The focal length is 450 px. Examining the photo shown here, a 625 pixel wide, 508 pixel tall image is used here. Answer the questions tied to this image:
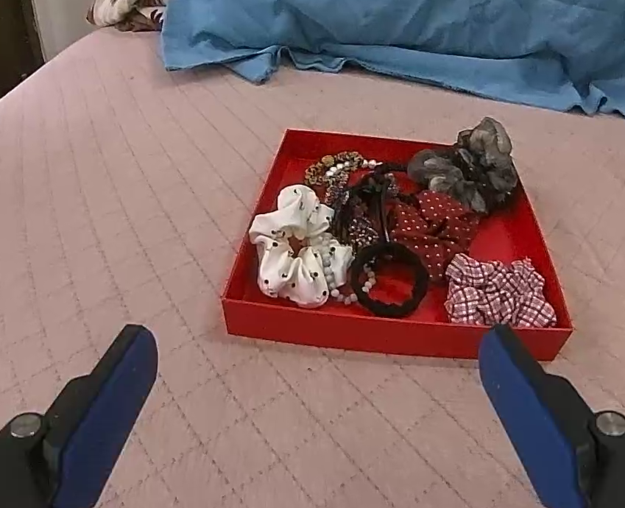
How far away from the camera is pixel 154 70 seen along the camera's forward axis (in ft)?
2.120

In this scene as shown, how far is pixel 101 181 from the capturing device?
43.5cm

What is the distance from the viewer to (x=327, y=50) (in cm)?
67.5

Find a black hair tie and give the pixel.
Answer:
(391, 279)

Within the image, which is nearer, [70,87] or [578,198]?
[578,198]

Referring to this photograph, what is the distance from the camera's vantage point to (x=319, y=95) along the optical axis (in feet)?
1.932

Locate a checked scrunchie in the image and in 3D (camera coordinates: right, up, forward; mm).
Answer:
(495, 297), at (123, -32, 287)

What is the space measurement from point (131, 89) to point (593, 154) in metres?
0.654

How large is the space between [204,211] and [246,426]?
0.211 metres

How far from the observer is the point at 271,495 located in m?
0.230

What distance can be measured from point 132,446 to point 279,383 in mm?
102

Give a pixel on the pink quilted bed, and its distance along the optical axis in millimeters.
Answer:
(30, 229), 377 millimeters

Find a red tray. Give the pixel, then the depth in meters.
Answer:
[383, 339], 0.286 meters

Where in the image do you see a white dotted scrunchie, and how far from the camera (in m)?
(299, 252), 0.331 m

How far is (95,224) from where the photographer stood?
38.5 centimetres

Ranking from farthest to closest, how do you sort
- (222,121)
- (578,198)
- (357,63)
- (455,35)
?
(357,63) > (455,35) > (222,121) > (578,198)

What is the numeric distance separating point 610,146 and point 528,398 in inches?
22.94

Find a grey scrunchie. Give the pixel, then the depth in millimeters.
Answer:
(467,160), 400 millimeters

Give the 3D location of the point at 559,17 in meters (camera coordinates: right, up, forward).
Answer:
(0.381, 0.352, 0.545)

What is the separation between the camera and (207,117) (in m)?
0.536

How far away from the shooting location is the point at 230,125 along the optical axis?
1.706 ft

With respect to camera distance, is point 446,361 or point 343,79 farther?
point 343,79

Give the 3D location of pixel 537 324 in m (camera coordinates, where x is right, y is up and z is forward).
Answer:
(0.150, -0.050, 0.275)
